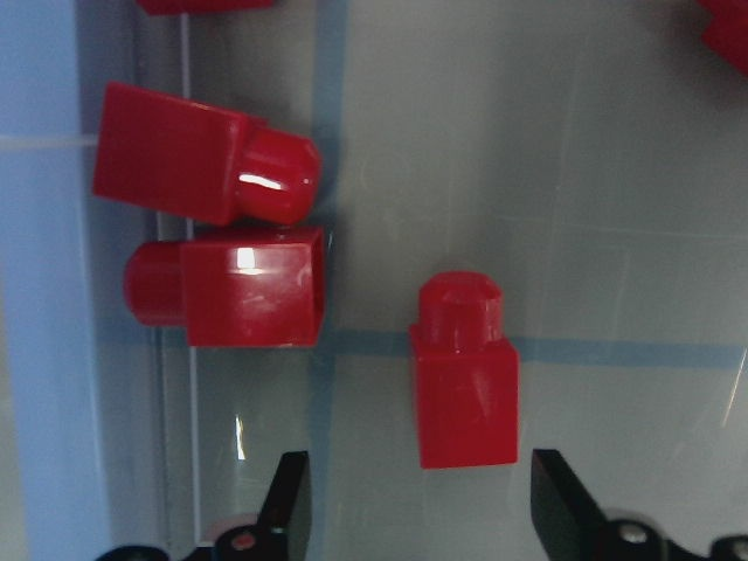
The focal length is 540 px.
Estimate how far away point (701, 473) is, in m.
0.218
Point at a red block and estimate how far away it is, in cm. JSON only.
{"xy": [465, 385], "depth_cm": 16.1}
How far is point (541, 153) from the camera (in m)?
0.184
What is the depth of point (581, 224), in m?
0.191
